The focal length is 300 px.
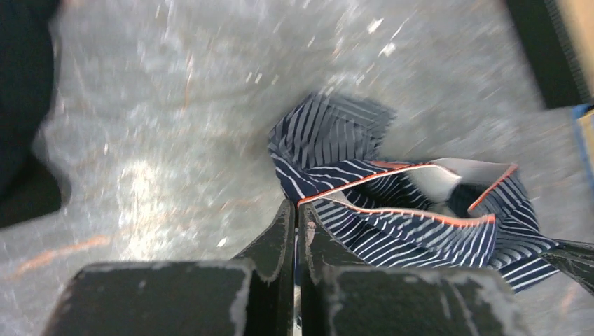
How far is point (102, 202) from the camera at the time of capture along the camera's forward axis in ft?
0.692

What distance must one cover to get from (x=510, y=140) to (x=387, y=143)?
0.496 ft

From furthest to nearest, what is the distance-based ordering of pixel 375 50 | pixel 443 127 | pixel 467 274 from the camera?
pixel 443 127
pixel 375 50
pixel 467 274

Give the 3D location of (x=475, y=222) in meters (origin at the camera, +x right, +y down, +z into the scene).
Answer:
(0.106, 0.033, 0.184)

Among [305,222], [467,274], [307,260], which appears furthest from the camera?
[305,222]

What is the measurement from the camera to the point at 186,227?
228 mm

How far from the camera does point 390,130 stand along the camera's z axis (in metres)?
0.276

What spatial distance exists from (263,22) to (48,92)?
15.7 cm

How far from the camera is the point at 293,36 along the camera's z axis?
0.812 feet

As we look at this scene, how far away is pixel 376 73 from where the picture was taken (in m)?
0.271

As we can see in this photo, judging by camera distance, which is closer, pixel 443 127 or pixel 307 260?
pixel 307 260

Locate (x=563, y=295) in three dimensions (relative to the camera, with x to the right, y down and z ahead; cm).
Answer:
(30.5, 14.8, 34.9)

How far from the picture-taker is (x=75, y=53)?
0.668ft

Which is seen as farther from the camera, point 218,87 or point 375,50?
point 375,50

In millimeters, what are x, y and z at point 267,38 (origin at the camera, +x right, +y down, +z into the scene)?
(-28, -105, 241)

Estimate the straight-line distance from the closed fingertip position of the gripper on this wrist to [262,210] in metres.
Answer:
0.100

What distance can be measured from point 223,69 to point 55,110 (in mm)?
115

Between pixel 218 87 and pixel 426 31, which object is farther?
pixel 426 31

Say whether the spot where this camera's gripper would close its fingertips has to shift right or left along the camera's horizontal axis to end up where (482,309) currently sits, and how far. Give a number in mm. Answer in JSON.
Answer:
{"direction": "right", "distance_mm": 20}

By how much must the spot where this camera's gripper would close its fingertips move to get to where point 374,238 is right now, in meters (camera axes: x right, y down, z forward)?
(0.052, 0.029, 0.058)

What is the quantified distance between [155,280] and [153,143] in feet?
0.690

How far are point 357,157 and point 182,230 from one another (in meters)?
0.151

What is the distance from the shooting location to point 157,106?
21.9 centimetres

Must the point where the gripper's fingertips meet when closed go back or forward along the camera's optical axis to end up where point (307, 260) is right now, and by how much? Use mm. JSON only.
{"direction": "back", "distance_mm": 72}

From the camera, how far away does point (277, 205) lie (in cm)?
24.8

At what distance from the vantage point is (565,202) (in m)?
0.346

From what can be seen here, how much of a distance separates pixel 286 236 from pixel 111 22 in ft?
0.693
